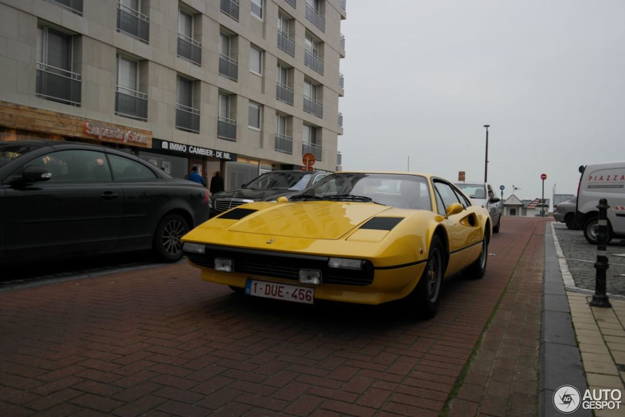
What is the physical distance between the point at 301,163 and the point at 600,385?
2866 centimetres

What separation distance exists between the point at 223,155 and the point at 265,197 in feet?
46.8

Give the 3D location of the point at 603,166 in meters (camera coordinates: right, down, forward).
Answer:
(7.05, -1.00, 11.93)

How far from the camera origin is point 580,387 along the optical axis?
294 centimetres

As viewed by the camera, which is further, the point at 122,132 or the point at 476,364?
the point at 122,132

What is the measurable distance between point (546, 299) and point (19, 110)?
14.7 m

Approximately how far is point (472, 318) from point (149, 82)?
17.6 m

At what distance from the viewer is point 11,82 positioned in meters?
14.3

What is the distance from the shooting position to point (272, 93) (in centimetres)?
2794

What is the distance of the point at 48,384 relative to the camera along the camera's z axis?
2857 mm

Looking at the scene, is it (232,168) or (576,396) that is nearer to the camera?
(576,396)

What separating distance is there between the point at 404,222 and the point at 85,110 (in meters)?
15.4

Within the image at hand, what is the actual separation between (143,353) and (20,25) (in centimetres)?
1475

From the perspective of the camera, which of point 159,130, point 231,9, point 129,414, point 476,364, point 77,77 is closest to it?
point 129,414

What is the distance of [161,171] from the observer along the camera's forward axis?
7.47 meters

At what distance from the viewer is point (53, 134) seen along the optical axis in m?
15.6

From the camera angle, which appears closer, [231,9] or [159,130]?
[159,130]

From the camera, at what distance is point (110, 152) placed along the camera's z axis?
261 inches

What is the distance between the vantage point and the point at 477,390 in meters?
3.02

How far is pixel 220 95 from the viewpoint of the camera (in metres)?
24.4

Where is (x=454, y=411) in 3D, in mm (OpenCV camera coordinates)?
(777, 1113, 2703)

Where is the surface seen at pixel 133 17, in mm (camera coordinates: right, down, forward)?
(-6788, -7222, 18656)

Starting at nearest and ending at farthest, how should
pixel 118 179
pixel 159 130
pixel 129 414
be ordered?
pixel 129 414 < pixel 118 179 < pixel 159 130
